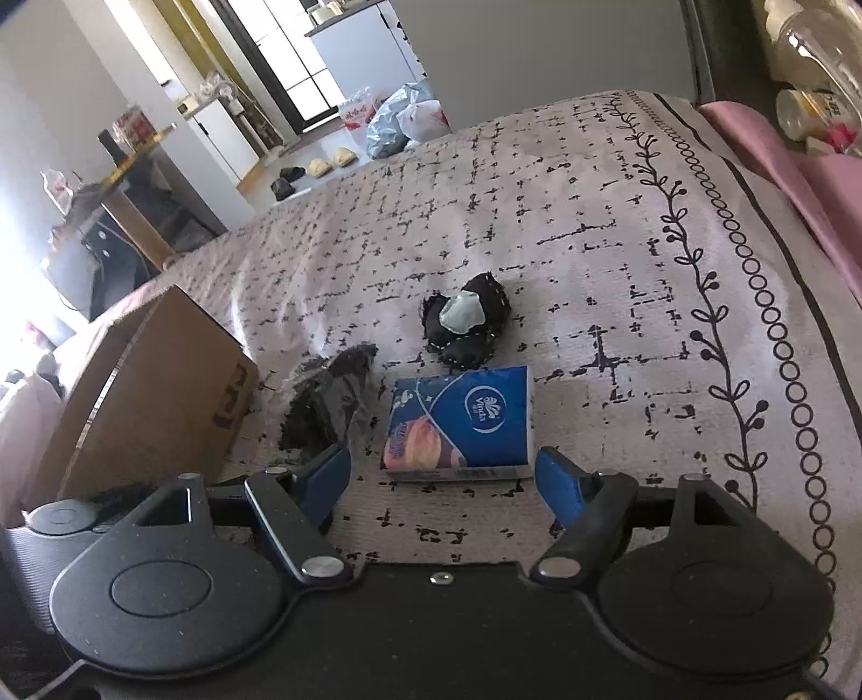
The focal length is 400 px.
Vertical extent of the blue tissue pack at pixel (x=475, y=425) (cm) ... 2
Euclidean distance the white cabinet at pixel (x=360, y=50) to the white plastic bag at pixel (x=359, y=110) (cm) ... 42
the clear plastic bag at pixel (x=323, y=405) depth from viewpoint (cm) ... 20
